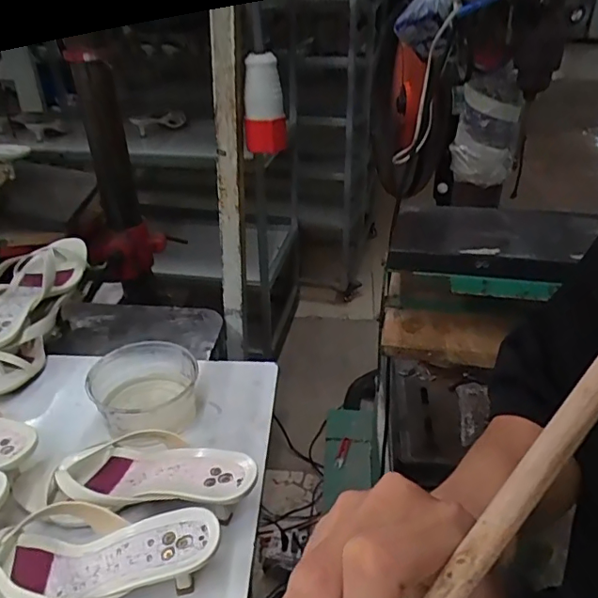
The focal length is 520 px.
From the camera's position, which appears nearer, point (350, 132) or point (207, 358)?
point (207, 358)

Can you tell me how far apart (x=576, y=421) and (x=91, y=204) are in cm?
106.8

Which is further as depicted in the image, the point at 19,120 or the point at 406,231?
the point at 19,120

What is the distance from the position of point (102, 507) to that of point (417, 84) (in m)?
1.024

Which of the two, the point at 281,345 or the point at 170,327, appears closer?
the point at 170,327

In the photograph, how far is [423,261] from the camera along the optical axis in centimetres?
54.4

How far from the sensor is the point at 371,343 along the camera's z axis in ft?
6.615

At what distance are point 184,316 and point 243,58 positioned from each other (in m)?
0.379

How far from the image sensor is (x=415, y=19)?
0.883m

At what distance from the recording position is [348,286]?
2226 millimetres

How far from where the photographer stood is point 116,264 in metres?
1.104

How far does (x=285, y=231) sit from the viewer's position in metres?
2.030

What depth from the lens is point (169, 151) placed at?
1.650 metres

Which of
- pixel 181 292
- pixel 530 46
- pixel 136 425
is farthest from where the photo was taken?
pixel 181 292

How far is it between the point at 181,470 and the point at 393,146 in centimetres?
104.2

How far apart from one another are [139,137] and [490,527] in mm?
1647

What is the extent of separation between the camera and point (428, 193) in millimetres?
1282

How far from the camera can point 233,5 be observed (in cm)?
61.8

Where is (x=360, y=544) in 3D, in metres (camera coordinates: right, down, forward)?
(0.018, 0.072, 0.153)

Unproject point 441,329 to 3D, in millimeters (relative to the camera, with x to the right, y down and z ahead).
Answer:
(170, 36, 623)

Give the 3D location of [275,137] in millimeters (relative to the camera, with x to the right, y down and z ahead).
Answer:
(-31, -211, 686)

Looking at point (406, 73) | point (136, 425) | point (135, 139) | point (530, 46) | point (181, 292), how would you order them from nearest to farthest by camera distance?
point (136, 425), point (530, 46), point (406, 73), point (181, 292), point (135, 139)

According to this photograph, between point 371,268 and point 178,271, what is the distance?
1085mm
